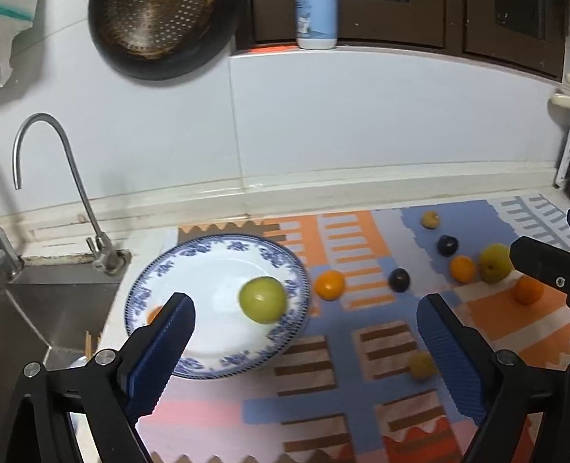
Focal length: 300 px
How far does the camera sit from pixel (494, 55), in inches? 15.7 inches
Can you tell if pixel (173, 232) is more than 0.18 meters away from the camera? yes
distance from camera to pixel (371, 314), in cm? 30.0 centimeters
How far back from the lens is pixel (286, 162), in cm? 44.2 centimeters
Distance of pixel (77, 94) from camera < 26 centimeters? no
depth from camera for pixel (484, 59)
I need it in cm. 40.3 centimeters
